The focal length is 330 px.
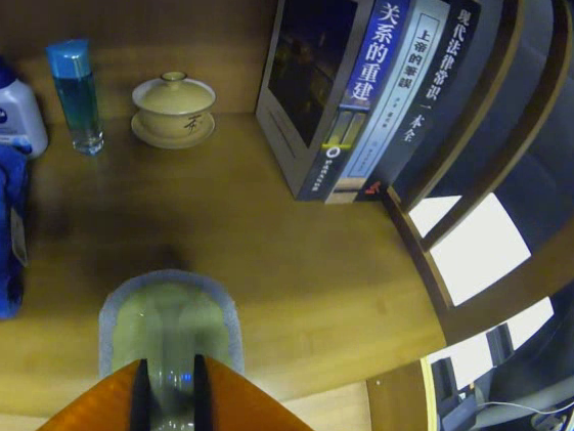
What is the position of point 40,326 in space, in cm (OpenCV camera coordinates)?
(-17.0, 9.3, 17.9)

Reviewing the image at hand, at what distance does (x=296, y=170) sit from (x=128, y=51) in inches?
8.85

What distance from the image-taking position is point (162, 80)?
31.4 cm

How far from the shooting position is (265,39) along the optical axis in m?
0.331

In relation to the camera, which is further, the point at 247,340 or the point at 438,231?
the point at 438,231

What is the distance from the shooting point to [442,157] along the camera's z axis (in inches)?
10.94

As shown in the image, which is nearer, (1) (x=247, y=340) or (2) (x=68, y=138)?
(1) (x=247, y=340)

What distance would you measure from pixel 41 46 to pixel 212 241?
288 millimetres

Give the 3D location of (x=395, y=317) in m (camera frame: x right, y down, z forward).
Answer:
(0.103, 0.098, 0.277)

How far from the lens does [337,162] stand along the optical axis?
297 millimetres

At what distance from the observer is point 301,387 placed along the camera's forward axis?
215 mm

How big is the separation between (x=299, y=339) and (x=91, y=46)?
369mm

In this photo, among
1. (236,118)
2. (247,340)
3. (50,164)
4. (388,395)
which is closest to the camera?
(247,340)

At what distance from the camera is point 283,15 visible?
11.36 inches

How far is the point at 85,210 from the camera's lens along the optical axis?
0.841 feet

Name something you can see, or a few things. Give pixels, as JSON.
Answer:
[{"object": "pale green dish", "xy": [170, 324]}]

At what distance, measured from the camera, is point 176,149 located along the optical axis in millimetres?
339

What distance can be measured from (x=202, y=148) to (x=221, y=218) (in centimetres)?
10.8
